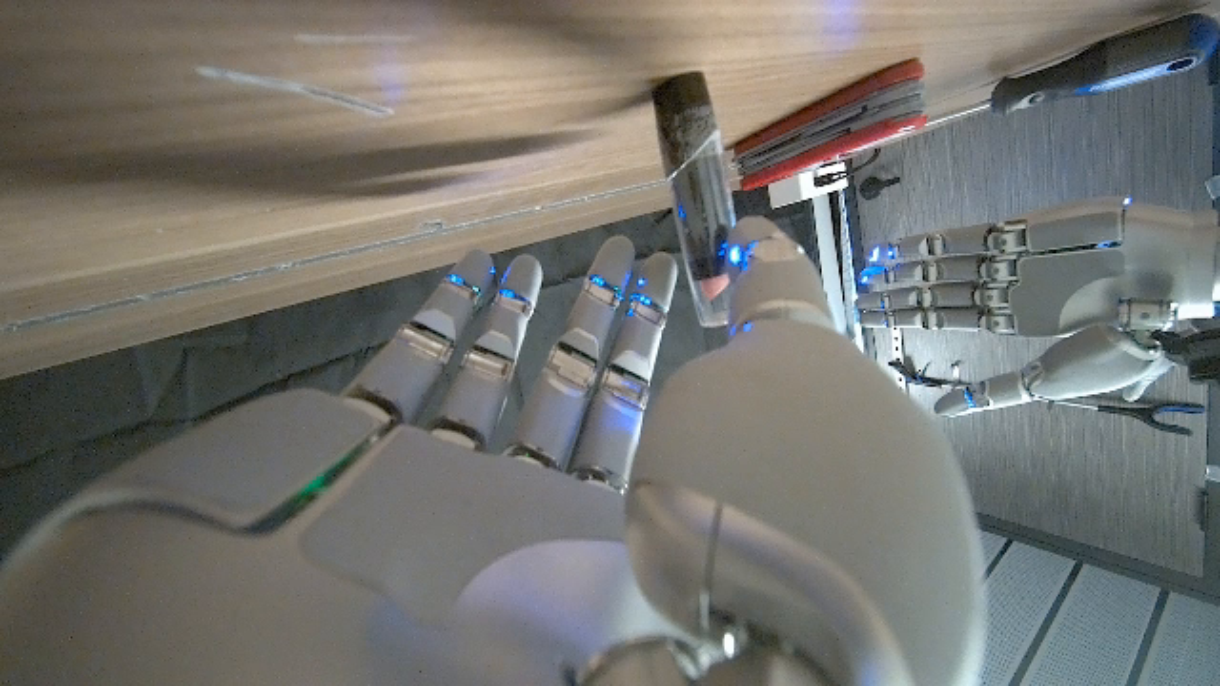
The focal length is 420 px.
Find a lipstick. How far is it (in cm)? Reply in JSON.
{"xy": [694, 172], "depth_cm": 14.1}
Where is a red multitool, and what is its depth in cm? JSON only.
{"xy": [837, 117], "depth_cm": 22.4}
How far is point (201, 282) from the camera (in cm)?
22.6
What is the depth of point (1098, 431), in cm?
146.9
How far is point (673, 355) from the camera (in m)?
0.848
